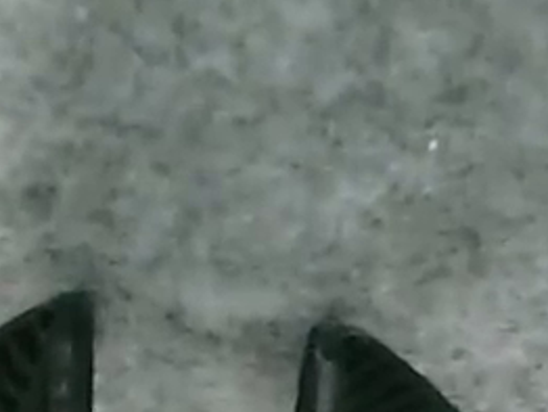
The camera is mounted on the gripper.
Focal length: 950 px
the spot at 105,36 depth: 4.3 inches
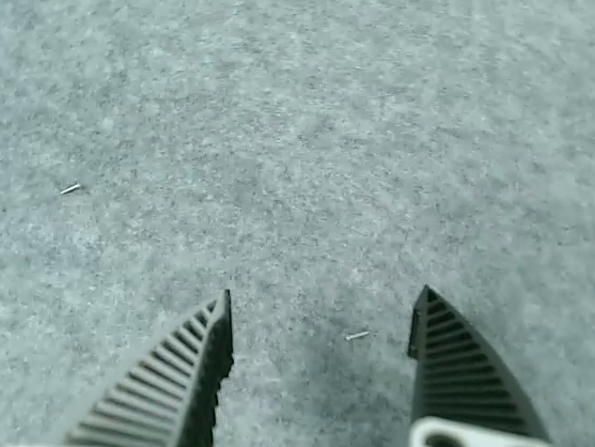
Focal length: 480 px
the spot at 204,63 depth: 7.2 inches
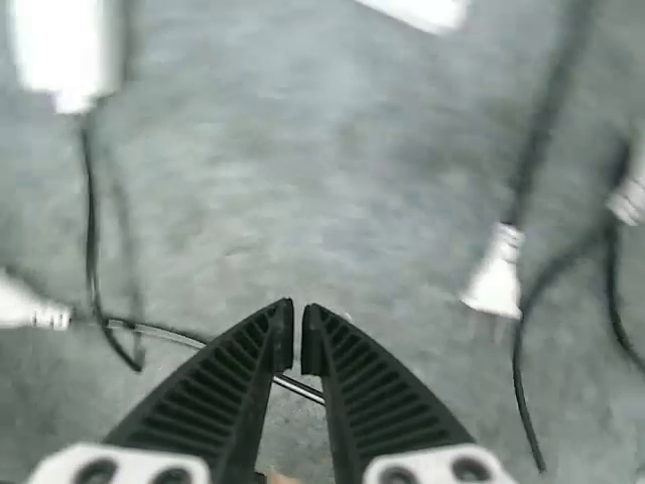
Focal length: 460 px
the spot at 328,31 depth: 7.5 inches
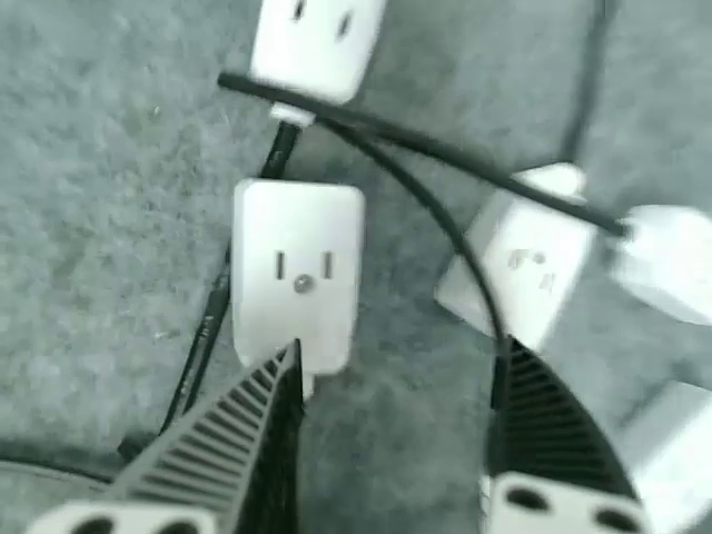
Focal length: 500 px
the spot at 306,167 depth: 5.9 inches
